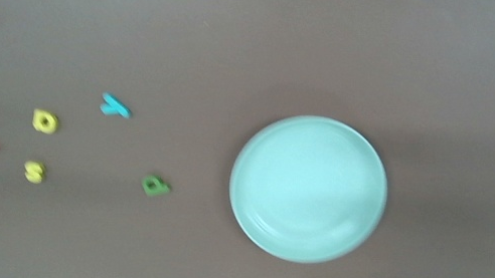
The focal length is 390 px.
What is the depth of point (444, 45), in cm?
47.2
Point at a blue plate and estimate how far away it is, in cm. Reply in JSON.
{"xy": [309, 179], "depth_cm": 51.5}
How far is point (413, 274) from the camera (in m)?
0.56
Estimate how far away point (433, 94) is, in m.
0.49
